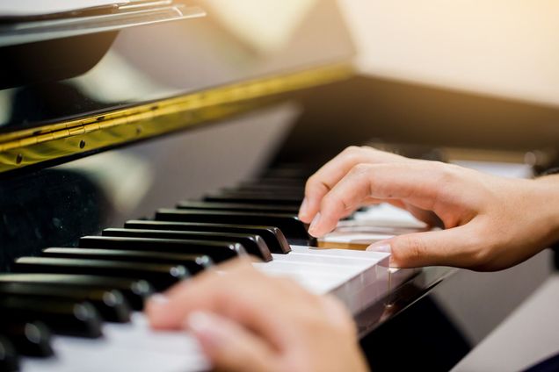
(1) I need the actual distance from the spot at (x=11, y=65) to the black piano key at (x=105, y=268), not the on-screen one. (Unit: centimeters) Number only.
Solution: 13.8
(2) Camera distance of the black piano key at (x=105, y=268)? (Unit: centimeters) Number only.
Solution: 57.2
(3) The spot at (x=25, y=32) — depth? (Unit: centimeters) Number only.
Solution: 62.2
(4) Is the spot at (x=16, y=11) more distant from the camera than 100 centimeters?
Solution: nope
